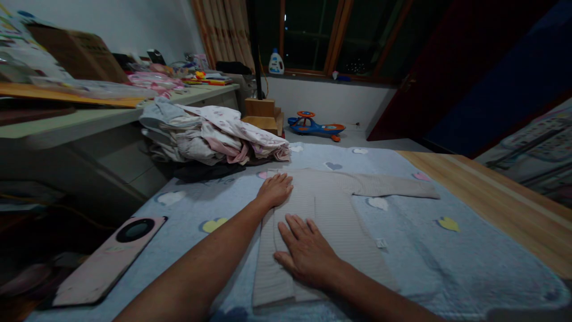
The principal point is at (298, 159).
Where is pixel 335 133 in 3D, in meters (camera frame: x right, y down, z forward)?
(0.538, -0.494, 2.002)

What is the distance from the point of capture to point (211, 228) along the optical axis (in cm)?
33.1

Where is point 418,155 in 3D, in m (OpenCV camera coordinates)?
(0.641, -0.026, 0.737)

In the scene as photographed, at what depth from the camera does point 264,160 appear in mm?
561

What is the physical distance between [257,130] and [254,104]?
0.51 m

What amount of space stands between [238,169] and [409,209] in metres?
0.57

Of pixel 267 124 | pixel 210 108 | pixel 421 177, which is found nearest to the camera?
pixel 210 108

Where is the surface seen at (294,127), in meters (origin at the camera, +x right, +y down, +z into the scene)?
(-0.052, -0.583, 1.955)

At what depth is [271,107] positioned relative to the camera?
916mm

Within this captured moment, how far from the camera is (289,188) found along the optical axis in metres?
0.43

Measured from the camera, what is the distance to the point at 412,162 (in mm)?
645

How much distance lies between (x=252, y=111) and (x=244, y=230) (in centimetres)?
88.3

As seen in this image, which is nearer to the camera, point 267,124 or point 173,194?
point 173,194

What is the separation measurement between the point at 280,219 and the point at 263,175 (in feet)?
0.70

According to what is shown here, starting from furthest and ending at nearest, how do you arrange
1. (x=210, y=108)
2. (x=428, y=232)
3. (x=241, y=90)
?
(x=241, y=90) → (x=210, y=108) → (x=428, y=232)

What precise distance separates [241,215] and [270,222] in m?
0.08

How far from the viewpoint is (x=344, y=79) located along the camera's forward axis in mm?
1864

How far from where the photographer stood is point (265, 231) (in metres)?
0.33

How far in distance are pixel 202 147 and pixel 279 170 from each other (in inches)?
10.20

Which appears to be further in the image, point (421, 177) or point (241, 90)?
point (241, 90)

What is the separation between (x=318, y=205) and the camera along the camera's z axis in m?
0.40

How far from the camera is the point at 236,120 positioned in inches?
17.41

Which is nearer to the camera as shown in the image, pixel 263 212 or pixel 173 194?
pixel 263 212
